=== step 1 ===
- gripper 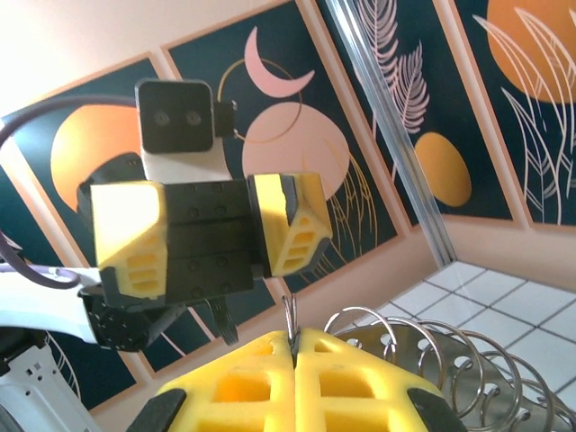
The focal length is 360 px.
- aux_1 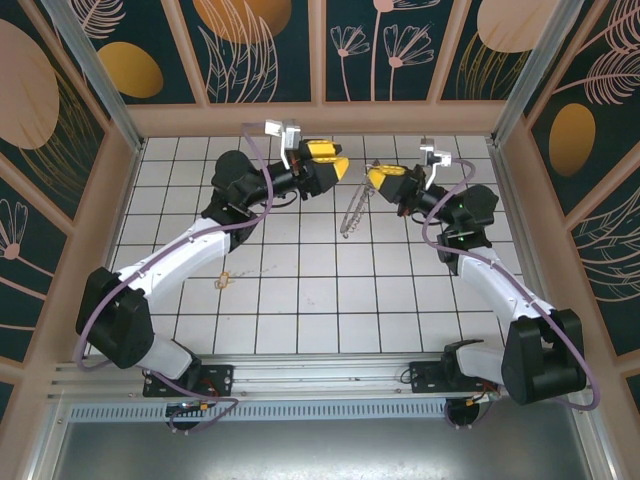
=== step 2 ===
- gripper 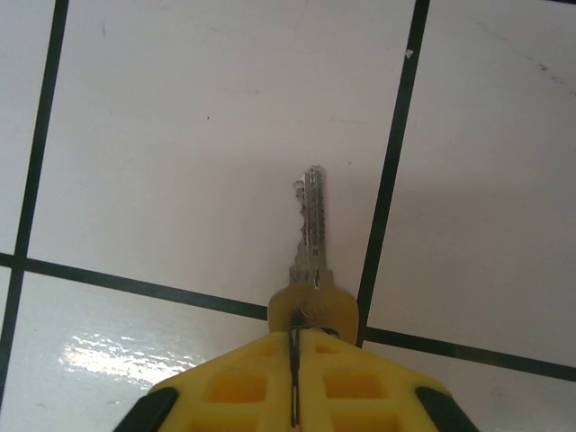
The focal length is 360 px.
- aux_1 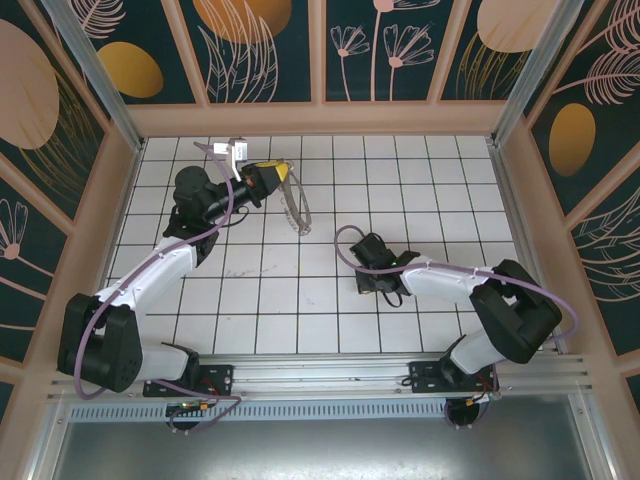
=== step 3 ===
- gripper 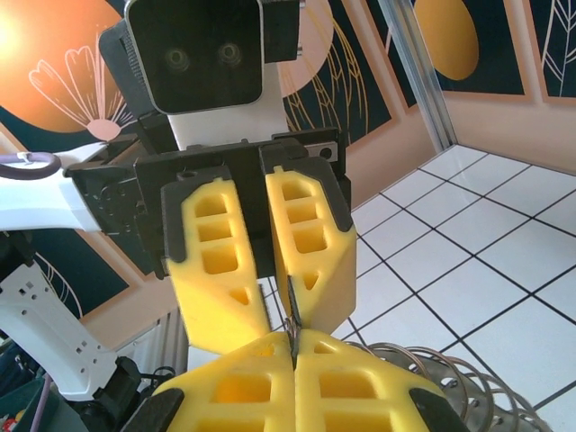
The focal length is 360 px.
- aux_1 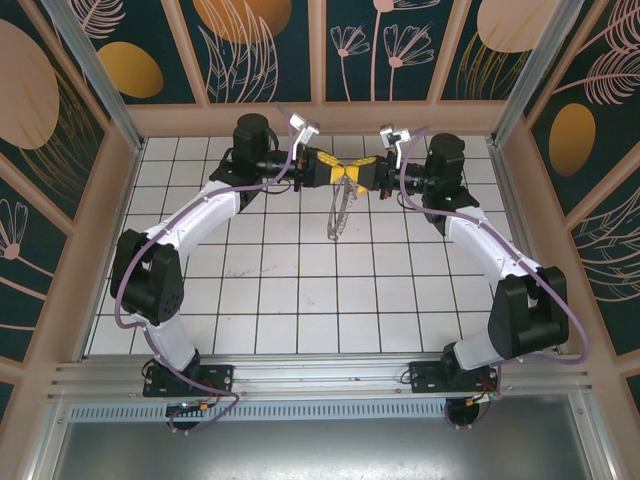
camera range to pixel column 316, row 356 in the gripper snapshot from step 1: 0.07 m
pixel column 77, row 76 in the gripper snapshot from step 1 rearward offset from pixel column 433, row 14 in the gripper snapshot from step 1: 0.09 m
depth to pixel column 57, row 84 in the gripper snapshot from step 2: 0.10 m
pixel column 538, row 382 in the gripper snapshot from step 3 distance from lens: 0.34 m
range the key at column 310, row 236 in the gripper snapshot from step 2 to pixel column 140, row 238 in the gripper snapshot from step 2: 0.05 m
